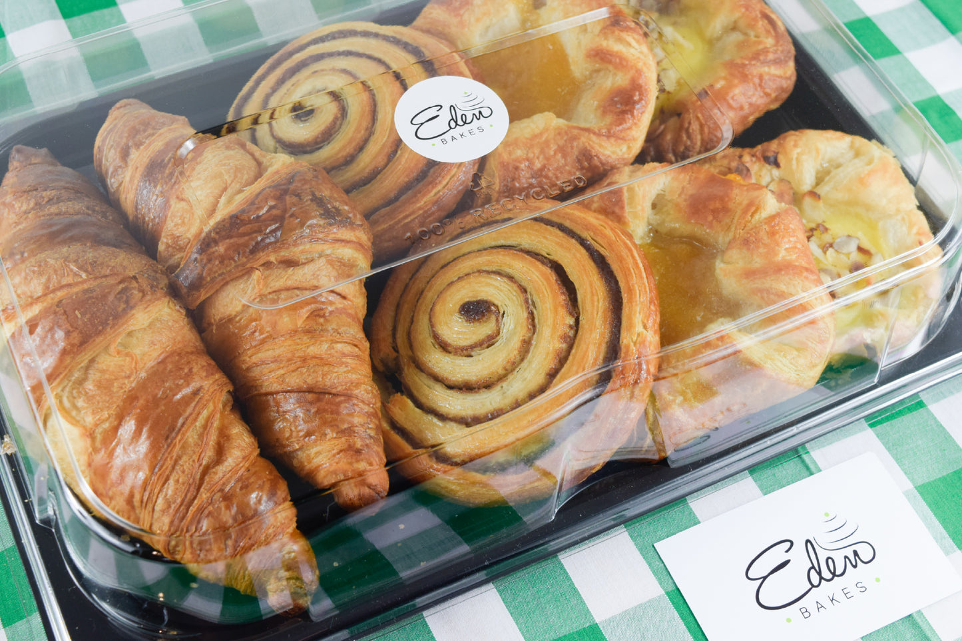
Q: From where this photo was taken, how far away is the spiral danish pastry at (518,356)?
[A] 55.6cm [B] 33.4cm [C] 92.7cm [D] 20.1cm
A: [B] 33.4cm
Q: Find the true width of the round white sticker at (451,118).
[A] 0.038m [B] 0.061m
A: [A] 0.038m
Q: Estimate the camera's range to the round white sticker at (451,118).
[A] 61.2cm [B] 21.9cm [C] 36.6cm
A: [C] 36.6cm
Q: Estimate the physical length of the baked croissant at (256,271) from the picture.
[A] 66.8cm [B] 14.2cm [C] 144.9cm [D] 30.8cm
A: [B] 14.2cm
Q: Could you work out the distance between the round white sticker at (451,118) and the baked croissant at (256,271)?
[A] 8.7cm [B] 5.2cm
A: [A] 8.7cm
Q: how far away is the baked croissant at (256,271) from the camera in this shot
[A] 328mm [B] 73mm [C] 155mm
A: [A] 328mm
